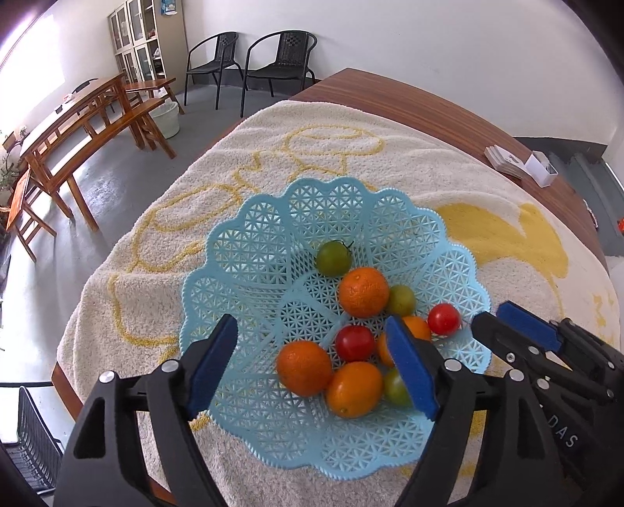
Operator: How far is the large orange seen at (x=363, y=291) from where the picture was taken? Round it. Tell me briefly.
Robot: 16 centimetres.
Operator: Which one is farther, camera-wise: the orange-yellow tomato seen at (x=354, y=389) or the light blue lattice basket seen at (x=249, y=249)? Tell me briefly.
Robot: It would be the light blue lattice basket.
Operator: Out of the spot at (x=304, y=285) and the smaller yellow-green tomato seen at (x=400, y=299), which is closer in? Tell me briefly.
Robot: The smaller yellow-green tomato seen at (x=400, y=299) is closer.
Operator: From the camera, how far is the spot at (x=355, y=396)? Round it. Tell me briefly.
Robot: It's roughly 13 centimetres from the lens.
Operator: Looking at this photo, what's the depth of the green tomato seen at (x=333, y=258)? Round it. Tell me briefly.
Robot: 19 centimetres from the camera.
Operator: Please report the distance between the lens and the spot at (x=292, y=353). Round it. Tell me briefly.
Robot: 14 centimetres or so.
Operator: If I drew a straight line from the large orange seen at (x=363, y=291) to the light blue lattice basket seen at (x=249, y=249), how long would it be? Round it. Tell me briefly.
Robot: Straight line: 9 centimetres.
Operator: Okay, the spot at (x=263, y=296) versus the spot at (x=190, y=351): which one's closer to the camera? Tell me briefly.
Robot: The spot at (x=190, y=351) is the nearer one.
